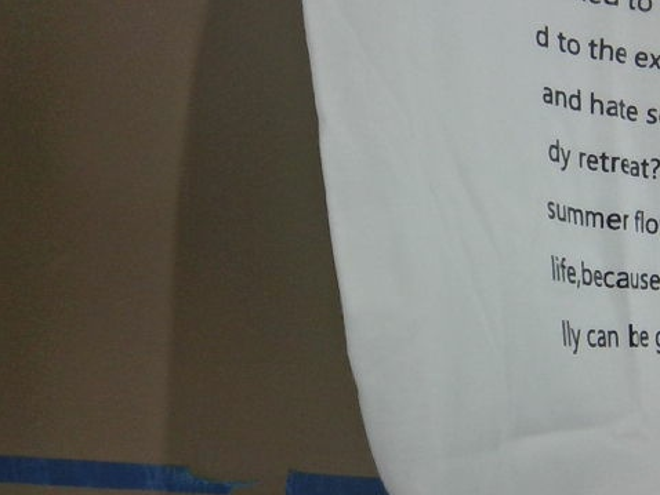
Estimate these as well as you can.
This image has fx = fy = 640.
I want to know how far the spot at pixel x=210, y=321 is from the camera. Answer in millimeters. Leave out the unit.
241
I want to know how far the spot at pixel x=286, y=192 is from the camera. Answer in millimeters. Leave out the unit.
238
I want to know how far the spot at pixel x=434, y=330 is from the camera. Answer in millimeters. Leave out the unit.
206
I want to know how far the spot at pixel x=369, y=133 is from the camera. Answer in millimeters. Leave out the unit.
217
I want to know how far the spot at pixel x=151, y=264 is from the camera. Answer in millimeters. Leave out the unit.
238
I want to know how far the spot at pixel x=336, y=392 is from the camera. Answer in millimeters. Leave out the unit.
249
